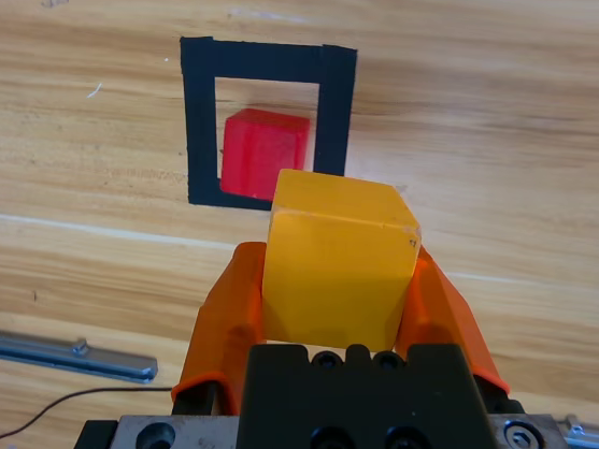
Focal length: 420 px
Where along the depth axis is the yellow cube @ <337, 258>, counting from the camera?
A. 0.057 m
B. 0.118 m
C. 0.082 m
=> B
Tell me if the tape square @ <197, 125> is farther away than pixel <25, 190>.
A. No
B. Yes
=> A
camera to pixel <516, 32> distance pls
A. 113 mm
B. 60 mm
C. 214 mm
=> C
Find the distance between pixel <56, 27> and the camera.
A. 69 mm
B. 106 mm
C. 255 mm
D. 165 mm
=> C
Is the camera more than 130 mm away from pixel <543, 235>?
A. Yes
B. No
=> A
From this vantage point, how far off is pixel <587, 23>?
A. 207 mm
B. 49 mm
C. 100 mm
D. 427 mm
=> A
